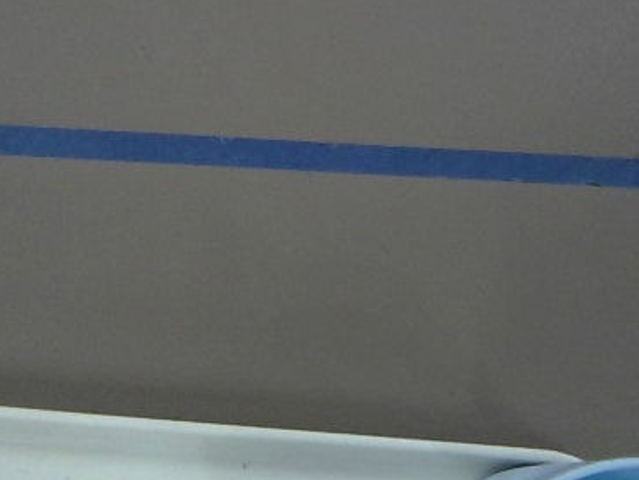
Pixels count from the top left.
Operator: What depth does the camera see point column 525, row 411 at? (in centimetres) No need to be exact.
Robot: 24
Operator: distance camera point column 353, row 427
(in centimetres) No need to be exact.
Robot: 24
Operator: Point column 518, row 408 — depth? (in centimetres) No need to be exact.
Robot: 24
Operator: Where along the depth axis is point column 7, row 78, counting from the camera? (in centimetres) No need to be exact.
Robot: 26
Operator: How far apart are point column 518, row 408 and point column 66, row 189 in real space, point to point? (in centimetres) No need to be exact.
Robot: 15
